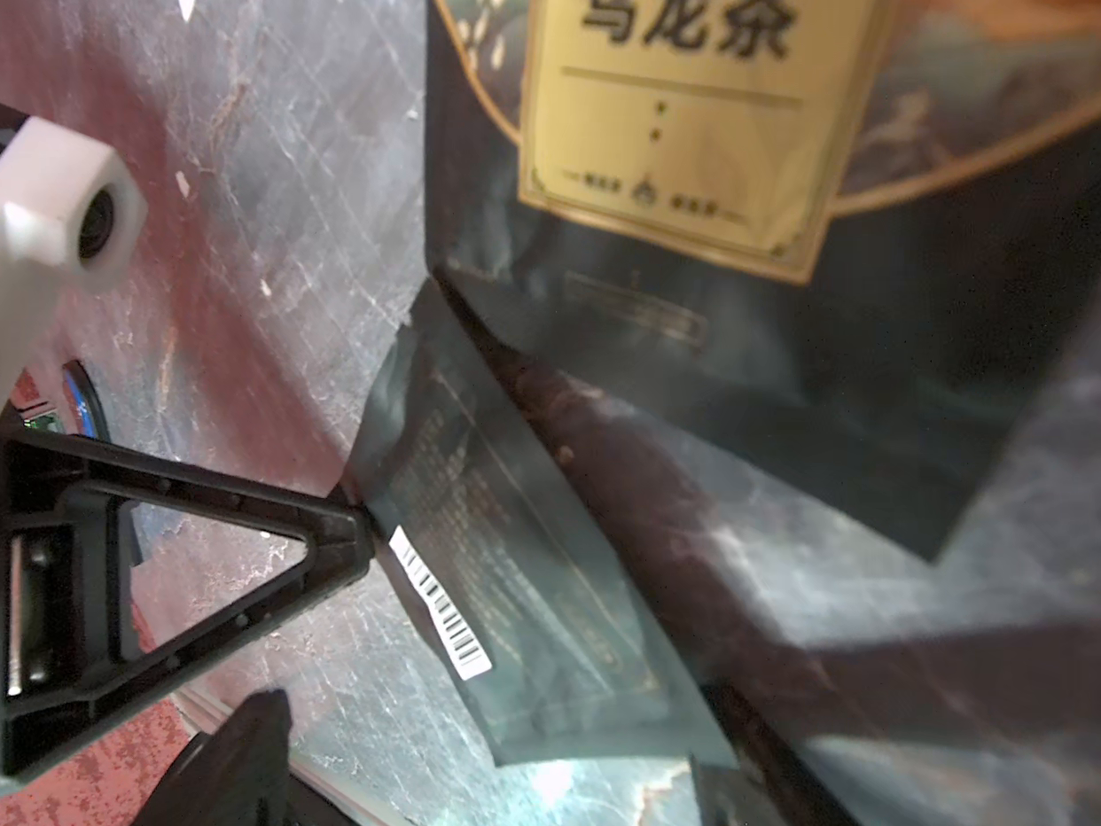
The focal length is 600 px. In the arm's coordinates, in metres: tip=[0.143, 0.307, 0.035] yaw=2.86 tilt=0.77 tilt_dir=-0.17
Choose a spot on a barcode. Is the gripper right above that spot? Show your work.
Barcode: at (472, 662)
Spot straight below the gripper: (575, 632)
Error right in the picture ≈ -0.025 m
Error up in the picture ≈ -0.030 m
Picture right, in the arm's axes = (cos(yaw), sin(yaw)) = (cos(2.86), sin(2.86)) = (-0.961, 0.278)
Picture up, in the arm's axes = (-sin(yaw), cos(yaw)) = (-0.278, -0.961)
Move = error right × picture right + error up × picture up = -0.025 × (-0.961, 0.278) + (-0.030) × (-0.278, -0.961) = (0.032, 0.022) m
Goal = tip + move = (0.143, 0.307) + (0.032, 0.022) = (0.175, 0.329) m
Distance to move = √(0.032² + 0.022²) = 0.039 m
Lined up (within 0.02 m)? 0.039 ≥ 0.02, so no
